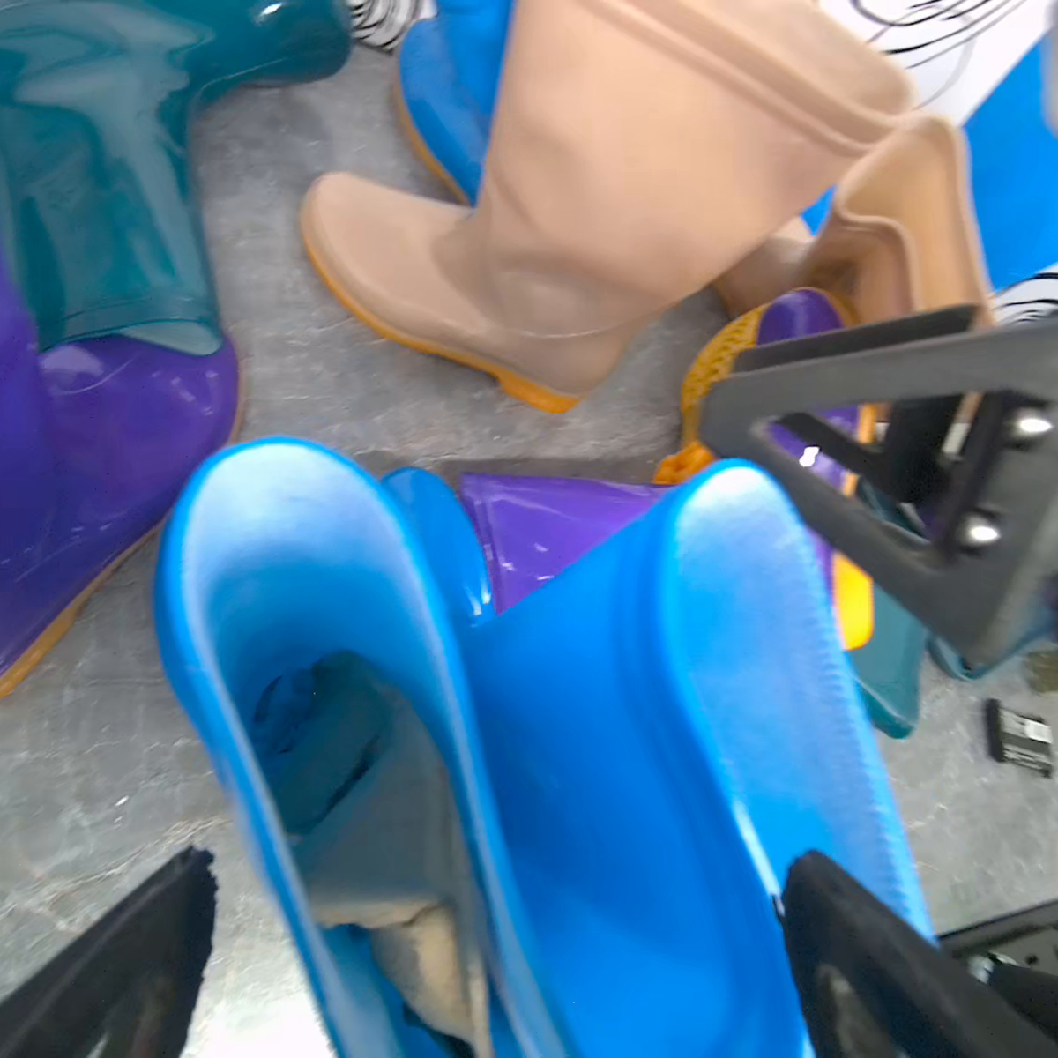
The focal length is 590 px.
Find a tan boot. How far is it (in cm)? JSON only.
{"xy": [681, 115], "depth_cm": 25.0}
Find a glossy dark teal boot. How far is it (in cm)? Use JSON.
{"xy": [81, 82], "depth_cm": 34.0}
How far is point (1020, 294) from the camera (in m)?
0.713
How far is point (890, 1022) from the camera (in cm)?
7.1
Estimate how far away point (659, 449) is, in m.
0.501
